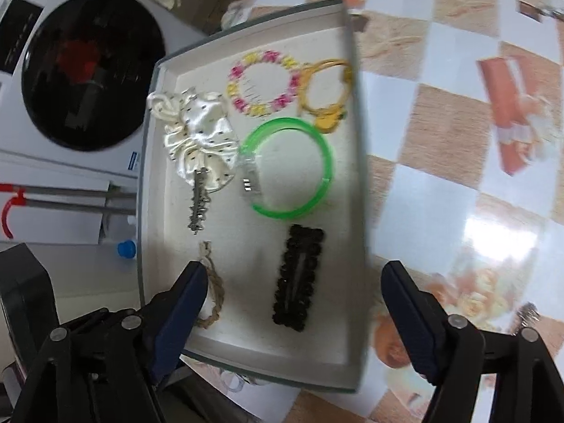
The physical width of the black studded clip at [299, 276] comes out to 3 centimeters.
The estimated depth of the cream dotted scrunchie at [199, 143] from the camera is 22 centimeters.
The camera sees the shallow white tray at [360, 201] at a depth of 19 centimeters.
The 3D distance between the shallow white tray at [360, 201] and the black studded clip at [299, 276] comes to 7 centimeters.
